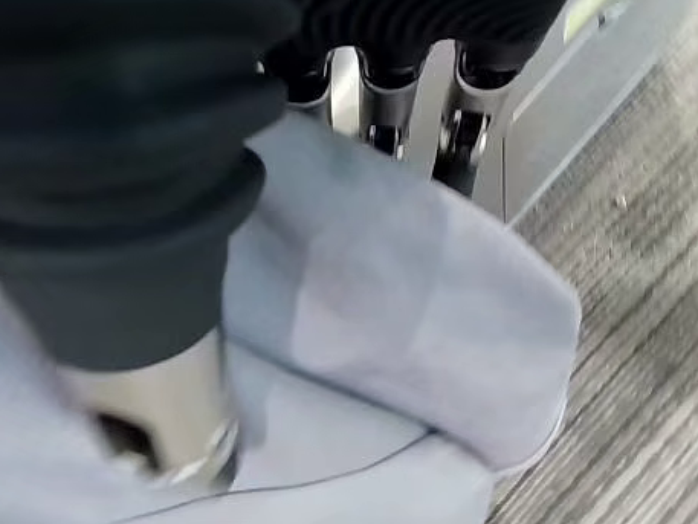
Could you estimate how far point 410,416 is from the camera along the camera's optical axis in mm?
121

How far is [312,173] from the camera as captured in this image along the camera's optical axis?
9.6 centimetres

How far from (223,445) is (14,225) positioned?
0.202 ft

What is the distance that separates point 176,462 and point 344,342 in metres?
0.04

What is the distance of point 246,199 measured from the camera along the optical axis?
0.06 m

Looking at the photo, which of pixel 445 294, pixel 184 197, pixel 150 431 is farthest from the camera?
pixel 445 294

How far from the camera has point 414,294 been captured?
0.11m

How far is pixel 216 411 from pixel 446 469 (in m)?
0.07

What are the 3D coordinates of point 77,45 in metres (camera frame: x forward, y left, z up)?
(0.038, 0.021, 0.016)

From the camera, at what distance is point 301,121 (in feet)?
0.30

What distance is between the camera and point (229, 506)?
0.11 metres

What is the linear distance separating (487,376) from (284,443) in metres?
0.05

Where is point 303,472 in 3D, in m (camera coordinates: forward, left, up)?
(0.115, 0.011, -0.052)

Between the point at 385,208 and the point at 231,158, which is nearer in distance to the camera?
the point at 231,158

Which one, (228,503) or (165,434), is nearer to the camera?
(165,434)

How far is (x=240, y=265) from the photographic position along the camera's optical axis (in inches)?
4.03

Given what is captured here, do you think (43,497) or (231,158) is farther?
(43,497)

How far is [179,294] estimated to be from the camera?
0.212ft

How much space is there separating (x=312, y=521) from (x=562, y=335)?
0.08m

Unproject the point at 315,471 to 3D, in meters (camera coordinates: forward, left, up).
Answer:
(0.116, 0.008, -0.052)

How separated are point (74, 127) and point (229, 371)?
0.07m

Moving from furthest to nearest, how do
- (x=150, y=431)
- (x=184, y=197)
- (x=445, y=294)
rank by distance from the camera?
1. (x=445, y=294)
2. (x=150, y=431)
3. (x=184, y=197)

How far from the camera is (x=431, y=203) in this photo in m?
0.10
